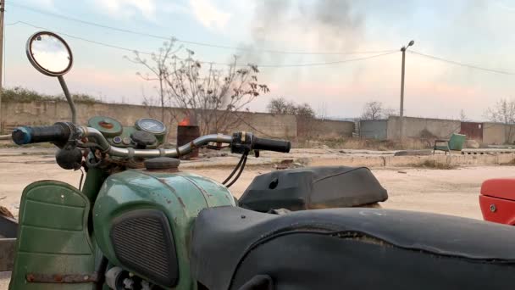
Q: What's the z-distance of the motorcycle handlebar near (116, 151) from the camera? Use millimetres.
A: 1706 mm
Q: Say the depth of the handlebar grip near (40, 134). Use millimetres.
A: 1594 mm
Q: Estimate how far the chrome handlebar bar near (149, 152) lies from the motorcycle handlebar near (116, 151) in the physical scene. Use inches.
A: 3.6 in
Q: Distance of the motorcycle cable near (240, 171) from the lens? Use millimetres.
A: 1887 mm
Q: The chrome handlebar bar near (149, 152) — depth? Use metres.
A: 1.754 m
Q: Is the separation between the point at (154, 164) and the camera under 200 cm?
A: Yes
